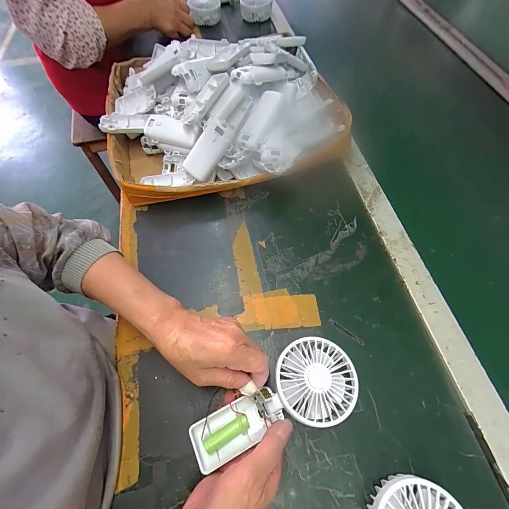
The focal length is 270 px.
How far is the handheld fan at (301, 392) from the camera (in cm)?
29.0
